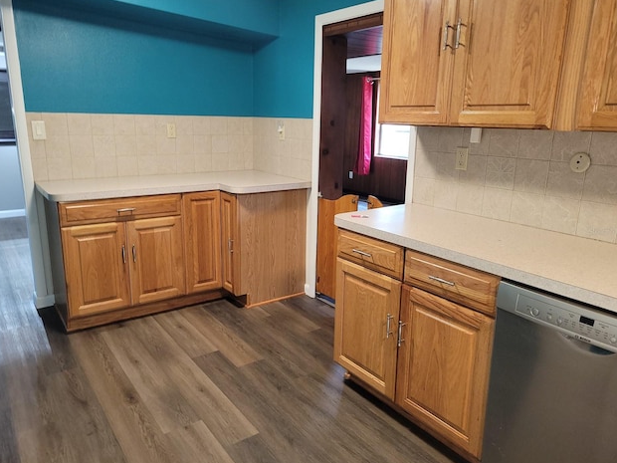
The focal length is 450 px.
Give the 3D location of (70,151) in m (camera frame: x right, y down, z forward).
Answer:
(-1.60, -0.53, 3.04)

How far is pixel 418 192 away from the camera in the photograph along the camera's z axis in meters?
2.47

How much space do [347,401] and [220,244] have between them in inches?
58.8

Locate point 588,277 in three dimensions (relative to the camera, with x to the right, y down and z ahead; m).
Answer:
(0.84, 0.14, 1.36)

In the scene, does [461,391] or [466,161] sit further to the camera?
[466,161]

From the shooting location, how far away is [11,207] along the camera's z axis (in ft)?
19.2

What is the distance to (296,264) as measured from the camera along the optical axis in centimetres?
341

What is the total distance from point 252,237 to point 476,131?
5.31 feet

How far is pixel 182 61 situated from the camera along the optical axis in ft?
11.2

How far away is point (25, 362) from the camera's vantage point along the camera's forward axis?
7.97 feet

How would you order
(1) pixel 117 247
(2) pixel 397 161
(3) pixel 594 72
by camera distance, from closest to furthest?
1. (3) pixel 594 72
2. (1) pixel 117 247
3. (2) pixel 397 161

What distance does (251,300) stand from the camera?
3.24m

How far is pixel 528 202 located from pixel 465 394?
2.89 feet

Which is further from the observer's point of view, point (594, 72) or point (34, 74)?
point (34, 74)

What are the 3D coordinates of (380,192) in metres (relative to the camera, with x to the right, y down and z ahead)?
(1.25, -0.67, 7.87)

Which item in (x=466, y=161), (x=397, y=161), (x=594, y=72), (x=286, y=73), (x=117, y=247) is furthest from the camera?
(x=397, y=161)

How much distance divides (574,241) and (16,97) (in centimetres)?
316

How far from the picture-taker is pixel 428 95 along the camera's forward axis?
1.98 meters

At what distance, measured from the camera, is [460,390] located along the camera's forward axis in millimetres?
1691

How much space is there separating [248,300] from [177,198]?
0.87 meters

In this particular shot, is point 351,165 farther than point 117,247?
Yes

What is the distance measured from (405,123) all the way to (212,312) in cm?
186

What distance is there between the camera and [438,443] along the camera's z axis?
1.91 meters
